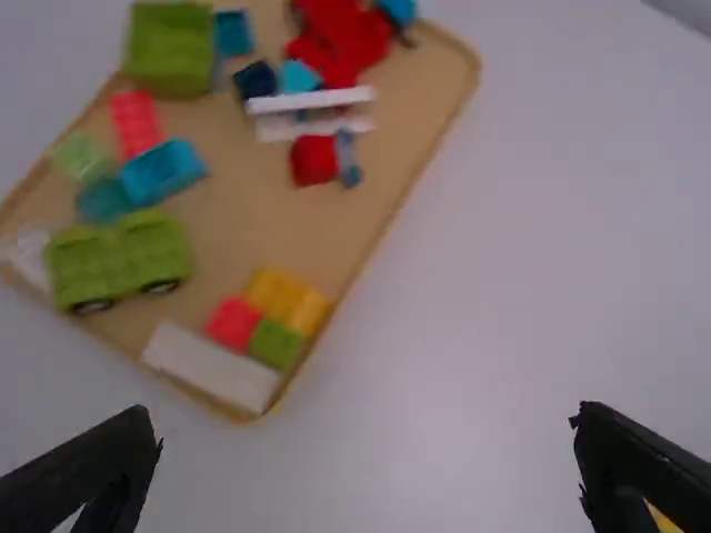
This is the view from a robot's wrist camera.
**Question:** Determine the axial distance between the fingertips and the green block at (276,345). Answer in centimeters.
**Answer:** 18.8 cm

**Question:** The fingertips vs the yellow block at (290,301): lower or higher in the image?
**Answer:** Lower

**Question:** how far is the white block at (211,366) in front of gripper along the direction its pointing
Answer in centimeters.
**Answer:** 18.3 cm

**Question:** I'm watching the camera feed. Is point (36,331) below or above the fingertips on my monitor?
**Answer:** Above

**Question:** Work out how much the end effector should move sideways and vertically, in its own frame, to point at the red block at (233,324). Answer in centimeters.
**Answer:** Left by 9.5 cm and down by 10.1 cm

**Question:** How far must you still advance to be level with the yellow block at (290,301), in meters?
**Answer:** 0.212 m

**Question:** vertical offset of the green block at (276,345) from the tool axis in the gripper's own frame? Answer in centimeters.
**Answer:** Down by 11.4 cm

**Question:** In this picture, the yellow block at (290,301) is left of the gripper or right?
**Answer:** Left

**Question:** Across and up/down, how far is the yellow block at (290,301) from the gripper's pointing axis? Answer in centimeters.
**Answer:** Left by 5.6 cm and down by 9.1 cm

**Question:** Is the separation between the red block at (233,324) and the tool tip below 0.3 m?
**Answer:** Yes

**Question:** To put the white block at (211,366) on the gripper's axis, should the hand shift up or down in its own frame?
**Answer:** Down

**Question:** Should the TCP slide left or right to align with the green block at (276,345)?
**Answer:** Left

